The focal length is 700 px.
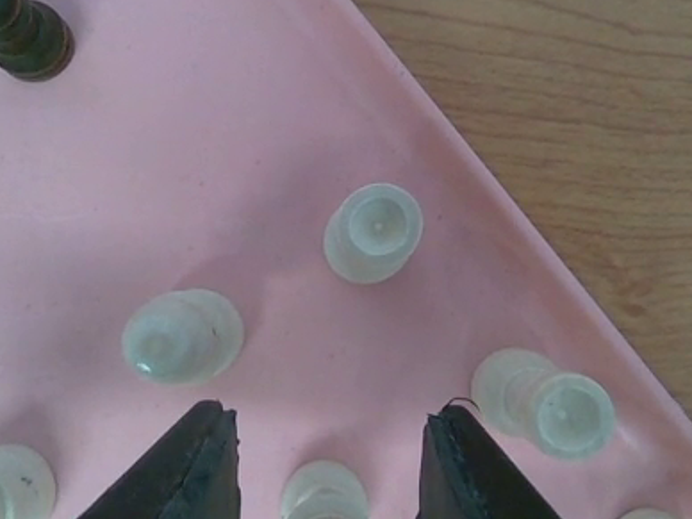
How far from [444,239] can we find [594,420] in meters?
0.04

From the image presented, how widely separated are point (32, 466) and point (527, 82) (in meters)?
0.12

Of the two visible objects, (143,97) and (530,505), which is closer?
(530,505)

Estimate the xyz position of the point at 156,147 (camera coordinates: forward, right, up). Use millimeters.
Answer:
(138, -38, 23)

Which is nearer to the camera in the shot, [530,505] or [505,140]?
[530,505]

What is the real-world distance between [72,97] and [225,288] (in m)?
0.05

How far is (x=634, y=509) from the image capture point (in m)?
0.14

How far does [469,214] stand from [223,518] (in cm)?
7.5

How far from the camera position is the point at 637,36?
5.79 inches

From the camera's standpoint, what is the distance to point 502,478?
0.07 meters

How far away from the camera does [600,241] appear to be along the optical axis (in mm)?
144

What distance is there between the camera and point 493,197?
5.07 inches

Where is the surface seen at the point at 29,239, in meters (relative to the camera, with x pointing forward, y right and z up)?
(0.136, -0.062, 0.004)

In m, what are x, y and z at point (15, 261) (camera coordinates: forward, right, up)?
(0.136, -0.065, 0.000)

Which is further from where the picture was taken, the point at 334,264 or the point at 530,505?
the point at 334,264

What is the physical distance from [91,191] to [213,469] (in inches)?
3.06

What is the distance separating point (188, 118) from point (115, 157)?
1.7 cm

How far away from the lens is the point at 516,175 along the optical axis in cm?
14.4

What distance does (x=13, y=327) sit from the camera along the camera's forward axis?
135 mm

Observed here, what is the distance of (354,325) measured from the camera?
0.14 m

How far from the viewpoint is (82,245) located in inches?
5.38
